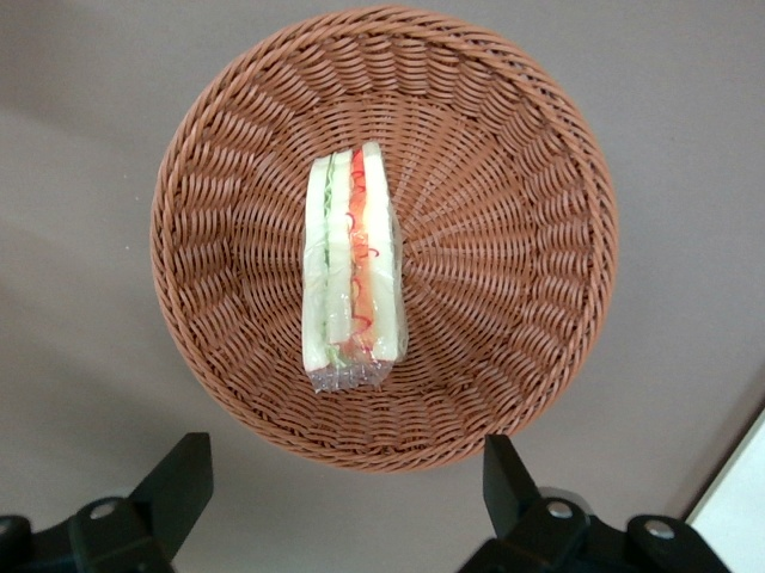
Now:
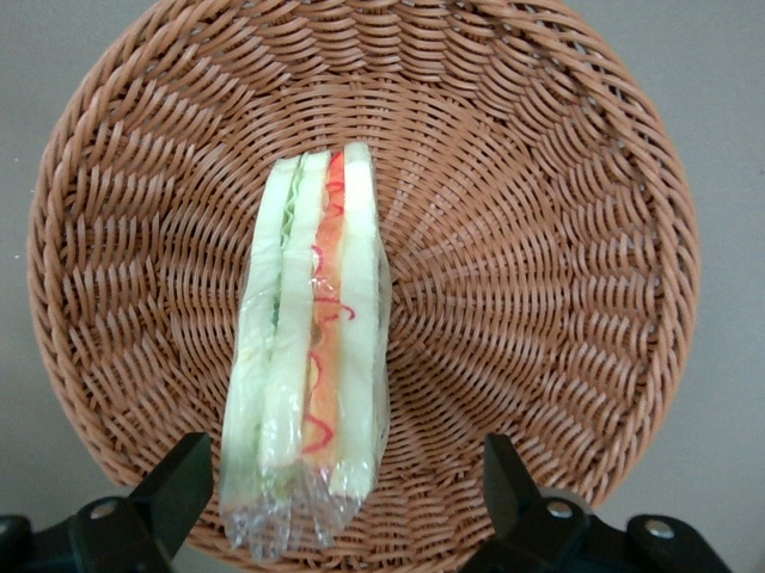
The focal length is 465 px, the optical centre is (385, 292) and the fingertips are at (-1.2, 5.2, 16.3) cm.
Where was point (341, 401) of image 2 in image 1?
[375, 302]
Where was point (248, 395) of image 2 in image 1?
[316, 304]
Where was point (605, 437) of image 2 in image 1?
[564, 340]
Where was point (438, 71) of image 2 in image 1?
[424, 86]
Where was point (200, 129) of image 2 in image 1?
[258, 142]
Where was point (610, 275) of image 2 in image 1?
[560, 222]
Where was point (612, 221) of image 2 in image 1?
[556, 183]
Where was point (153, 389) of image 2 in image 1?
[234, 335]
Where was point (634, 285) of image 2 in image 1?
[575, 227]
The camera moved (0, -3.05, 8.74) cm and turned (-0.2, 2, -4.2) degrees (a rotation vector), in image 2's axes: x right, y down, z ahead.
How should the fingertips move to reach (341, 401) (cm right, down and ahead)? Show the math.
Same point in image 1: (375, 302)
Lens distortion: small
Corrected for the turn = (375, 302) rotated by (0.2, -2, 4.2) degrees = (358, 299)
Disparity in y = 299 − 401 = -102 px
Pixels from centre = 299 − 292 = 7 px
Depth = (focal length × move down − pixels from centre × move ahead) / disparity = (465 × (-3.05) − 7 × 8.74) / (-102) = (-1418.25 − 61.18) / (-102) = -1479.43 / (-102) = 14.5 cm
Right of the camera = (x − centre x) × depth / focal length = (341 − 385) × 14.5 / 465 = -1.4 cm
Down from the camera = (y − centre y) × depth / focal length = (401 − 292) × 14.5 / 465 = 3.4 cm
From the fingertips = (right, down, depth) − fingertips = (-1.4, 3.4, 14.5) − (-1.2, 5.2, 16.3) = (-0.2, -1.8, -1.8) cm
Is that point where the fingertips would close? no
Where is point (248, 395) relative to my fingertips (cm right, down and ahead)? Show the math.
Same point in image 1: (316, 304)
Lens distortion: small
Corrected for the turn = (316, 304) rotated by (0.2, -2, 4.2) degrees = (299, 297)
Disparity in y = 297 − 395 = -98 px
Pixels from centre = 297 − 292 = 5 px
Depth = (focal length × move down − pixels from centre × move ahead) / disparity = (465 × (-3.05) − 5 × 8.74) / (-98) = (-1418.25 − 43.7) / (-98) = -1461.95 / (-98) = 14.9 cm
Right of the camera = (x − centre x) × depth / focal length = (248 − 385) × 14.9 / 465 = -4.4 cm
Down from the camera = (y − centre y) × depth / focal length = (395 − 292) × 14.9 / 465 = 3.3 cm
From the fingertips = (right, down, depth) − fingertips = (-4.4, 3.3, 14.9) − (-1.2, 5.2, 16.3) = (-3.2, -1.9, -1.4) cm
Is that point where the fingertips would close? no
